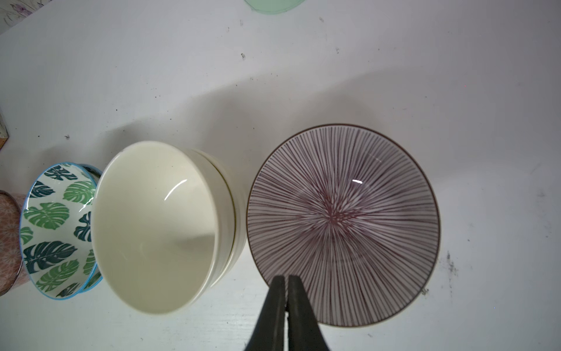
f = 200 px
Question: Looking at the image, how far left or right of the fingertips is the green leaf bowl at [55, 232]? Tell me briefly.
Answer: 25.9cm left or so.

Question: Looking at the image, how far left or right of the fingertips is the cream bowl at [166, 238]? Tell me briefly.
Answer: 10.9cm left or so.

Question: Going 17cm along the direction the fingers point: short of the cream bowl at [166, 238] still? Yes or no?
Answer: no

Question: Along the approach axis only, how far from the fingertips to the green leaf bowl at [55, 232]? Tell me briefly.
Answer: 10.7cm in the pointing direction.

